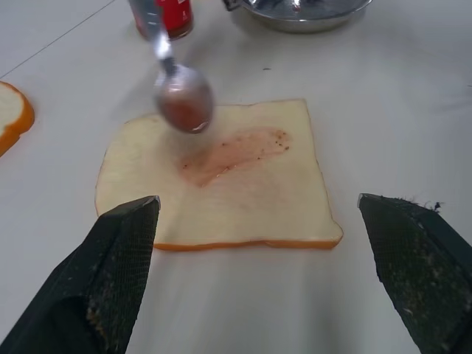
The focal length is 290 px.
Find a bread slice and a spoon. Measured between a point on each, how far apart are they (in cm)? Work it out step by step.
Bread slice: pixel (222, 178), depth ≈ 16.8 cm
Spoon: pixel (178, 95), depth ≈ 14.8 cm
Difference across the image ≈ 4.7 cm
Depth difference = 16.8 - 14.8 = 2.0 cm
Total distance = √(difference across the image² + depth difference²) = √(4.7² + 2.0²) = 5.1 cm
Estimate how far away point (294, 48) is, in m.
0.260
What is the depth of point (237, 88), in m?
0.230
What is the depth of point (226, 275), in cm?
14.3
